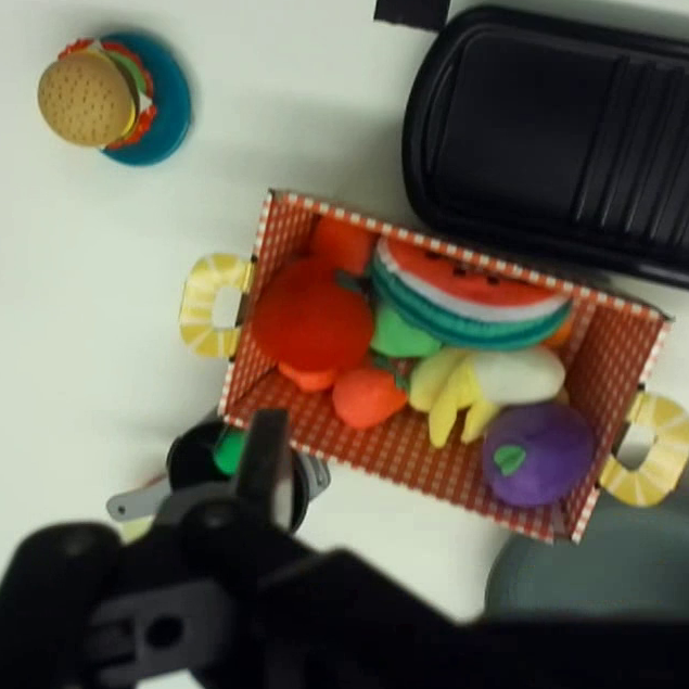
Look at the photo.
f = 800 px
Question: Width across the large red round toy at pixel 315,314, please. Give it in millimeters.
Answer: Around 80 millimeters

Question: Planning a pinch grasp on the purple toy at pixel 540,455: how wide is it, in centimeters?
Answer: Around 8 centimeters

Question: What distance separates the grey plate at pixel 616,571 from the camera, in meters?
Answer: Around 0.67 meters

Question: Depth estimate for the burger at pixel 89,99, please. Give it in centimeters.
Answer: Around 55 centimeters

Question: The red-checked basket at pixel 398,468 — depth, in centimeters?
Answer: Around 57 centimeters

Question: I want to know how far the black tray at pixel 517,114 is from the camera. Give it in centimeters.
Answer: Around 55 centimeters

